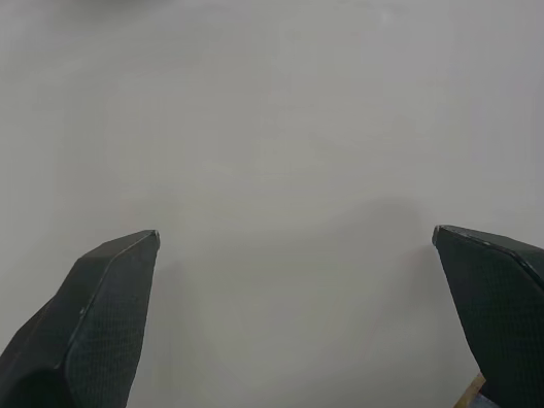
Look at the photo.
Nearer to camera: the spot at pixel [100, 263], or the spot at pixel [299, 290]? the spot at pixel [100, 263]
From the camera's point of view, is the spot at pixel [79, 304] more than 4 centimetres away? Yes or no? yes
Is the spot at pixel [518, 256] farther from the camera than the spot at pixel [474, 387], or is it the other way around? the spot at pixel [474, 387]
